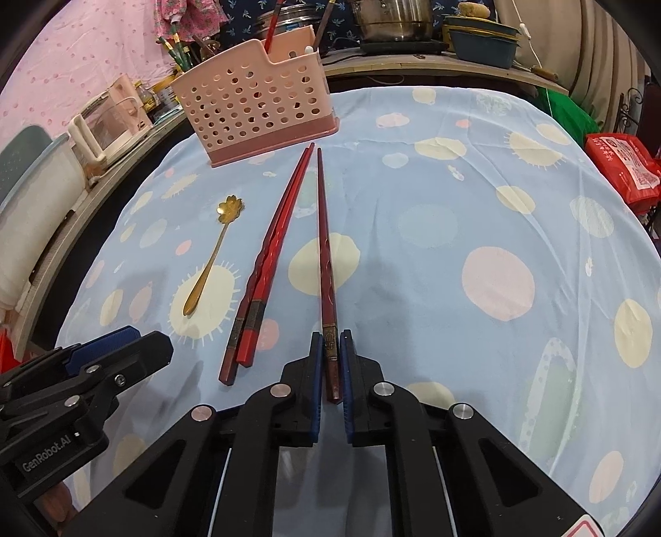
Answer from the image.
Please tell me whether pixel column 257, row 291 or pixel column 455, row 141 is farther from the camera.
Pixel column 455, row 141.
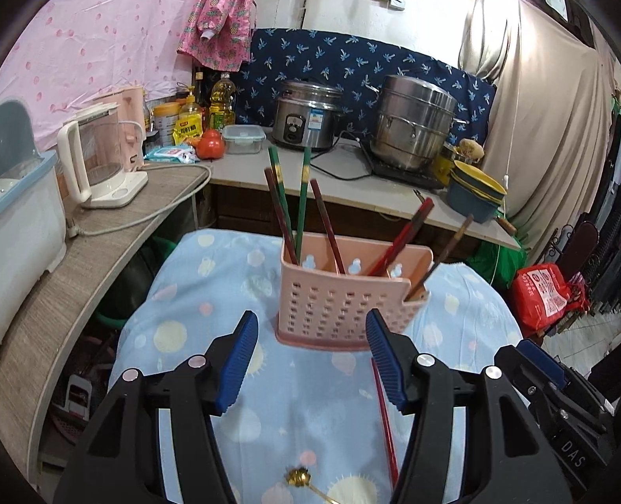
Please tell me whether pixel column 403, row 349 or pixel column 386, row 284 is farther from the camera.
Pixel column 386, row 284.
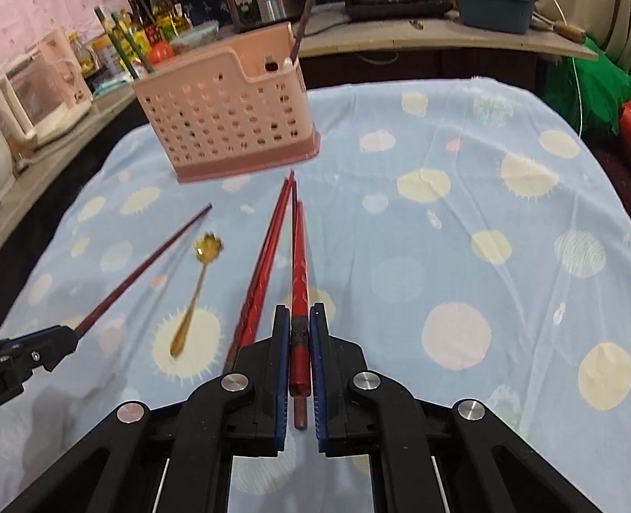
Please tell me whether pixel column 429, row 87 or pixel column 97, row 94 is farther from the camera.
Pixel column 97, row 94.
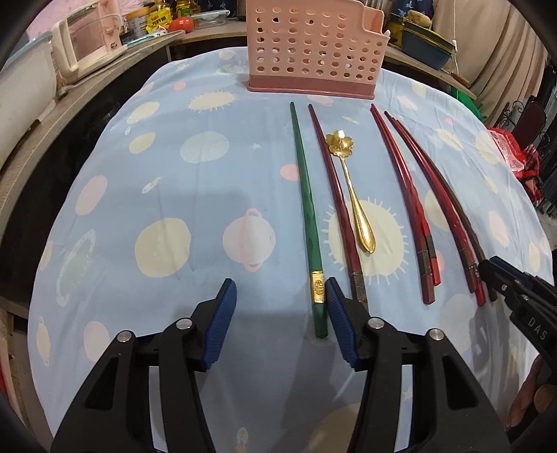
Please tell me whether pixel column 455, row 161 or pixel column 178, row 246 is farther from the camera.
Pixel column 455, row 161.
